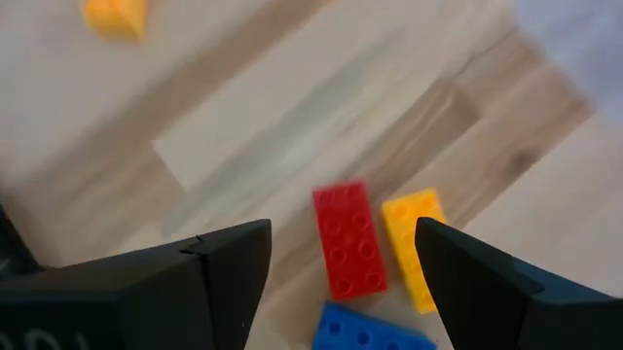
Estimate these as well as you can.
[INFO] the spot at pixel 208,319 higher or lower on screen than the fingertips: Lower
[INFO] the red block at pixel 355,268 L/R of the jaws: Right
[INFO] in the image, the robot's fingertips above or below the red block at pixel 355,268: Above
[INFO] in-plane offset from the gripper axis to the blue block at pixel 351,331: Right 12 millimeters, down 92 millimeters
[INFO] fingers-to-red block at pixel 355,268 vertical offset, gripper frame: Down 62 millimeters
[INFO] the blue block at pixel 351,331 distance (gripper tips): 104 millimeters
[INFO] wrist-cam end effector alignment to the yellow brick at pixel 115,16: Left 153 millimeters, up 88 millimeters
